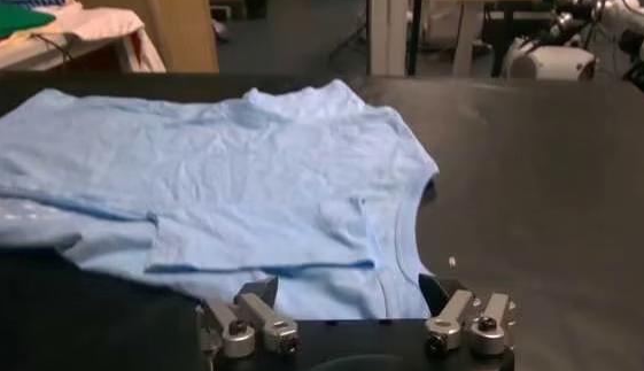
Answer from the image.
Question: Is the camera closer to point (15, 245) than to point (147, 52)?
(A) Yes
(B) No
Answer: (A)

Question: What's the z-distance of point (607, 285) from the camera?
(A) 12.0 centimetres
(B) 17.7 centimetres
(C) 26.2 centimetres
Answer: (C)

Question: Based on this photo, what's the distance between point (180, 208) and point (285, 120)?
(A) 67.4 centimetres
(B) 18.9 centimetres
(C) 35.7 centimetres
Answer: (B)

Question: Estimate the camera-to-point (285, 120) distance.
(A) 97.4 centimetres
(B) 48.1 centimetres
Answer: (B)

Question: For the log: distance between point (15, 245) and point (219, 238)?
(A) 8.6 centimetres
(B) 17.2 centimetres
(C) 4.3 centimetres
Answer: (B)

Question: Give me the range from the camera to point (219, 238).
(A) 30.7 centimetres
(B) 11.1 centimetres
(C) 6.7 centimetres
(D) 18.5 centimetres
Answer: (A)

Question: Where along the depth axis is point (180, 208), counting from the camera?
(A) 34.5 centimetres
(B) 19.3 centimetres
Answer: (A)

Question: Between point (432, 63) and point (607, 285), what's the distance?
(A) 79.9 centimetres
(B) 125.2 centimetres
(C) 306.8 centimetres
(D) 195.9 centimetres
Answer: (C)

